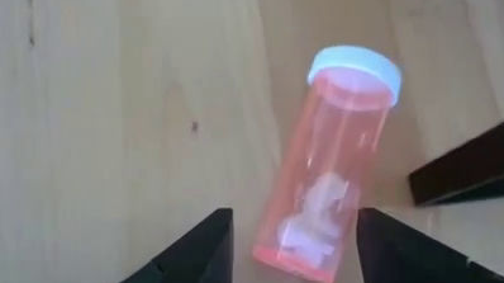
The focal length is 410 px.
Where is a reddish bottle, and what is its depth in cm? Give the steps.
Pixel: (321, 170)
Endpoints: (289, 146), (368, 175)
Size in the image = √((368 − 289)² + (175 − 146)²) = 84 px
True size ≈ 2.4 cm
Distance from the camera = focal length × true size / size in the image = 410 × 2.4 / 84 = 11.7 cm
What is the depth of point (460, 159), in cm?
9.6
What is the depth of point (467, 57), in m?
0.140
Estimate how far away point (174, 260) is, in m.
0.076
